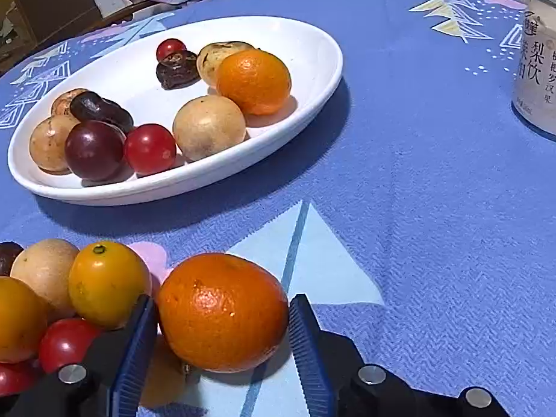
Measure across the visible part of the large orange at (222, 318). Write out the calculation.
Real size ≈ 4.0 cm
Opposite edges: (222, 253), (222, 372)
Size in the image = 372 − 253 = 119 px
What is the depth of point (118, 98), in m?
0.32
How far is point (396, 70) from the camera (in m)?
0.26
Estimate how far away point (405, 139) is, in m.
0.20
